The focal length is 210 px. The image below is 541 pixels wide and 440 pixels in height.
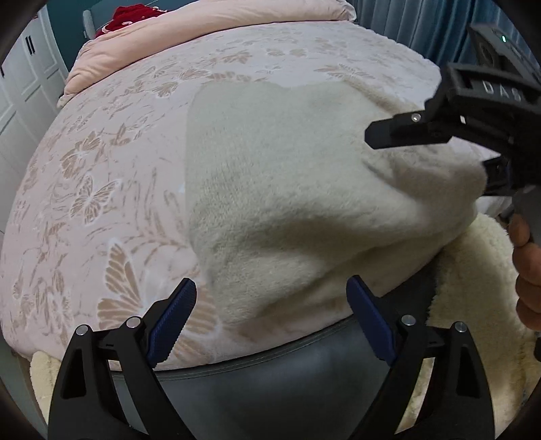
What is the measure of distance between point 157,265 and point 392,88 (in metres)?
0.54

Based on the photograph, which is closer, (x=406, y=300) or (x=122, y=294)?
(x=122, y=294)

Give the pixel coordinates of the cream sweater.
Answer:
(287, 176)

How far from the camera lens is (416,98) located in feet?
1.07

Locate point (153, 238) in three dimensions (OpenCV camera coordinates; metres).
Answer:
(-0.116, 0.019, 0.183)

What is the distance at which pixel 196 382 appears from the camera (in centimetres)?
15.1

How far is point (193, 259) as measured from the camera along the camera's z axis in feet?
0.57

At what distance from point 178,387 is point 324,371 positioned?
0.490ft

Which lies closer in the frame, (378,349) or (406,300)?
(378,349)

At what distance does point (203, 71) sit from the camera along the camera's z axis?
0.38 metres

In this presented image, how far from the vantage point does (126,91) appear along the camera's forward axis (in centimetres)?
38.9

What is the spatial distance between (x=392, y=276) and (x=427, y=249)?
0.173 ft

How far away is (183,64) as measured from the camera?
43.1 centimetres

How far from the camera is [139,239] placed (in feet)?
0.60

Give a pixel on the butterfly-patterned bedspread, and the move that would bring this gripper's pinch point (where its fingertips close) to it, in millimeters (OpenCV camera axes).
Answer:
[101, 162], offset (-277, -128, 120)

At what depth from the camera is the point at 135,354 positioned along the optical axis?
1.91 inches

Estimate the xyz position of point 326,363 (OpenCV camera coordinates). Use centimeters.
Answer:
(5.5, 13.7, 16.0)

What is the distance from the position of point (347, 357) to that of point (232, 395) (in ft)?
0.39

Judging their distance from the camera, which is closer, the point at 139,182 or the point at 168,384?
the point at 168,384
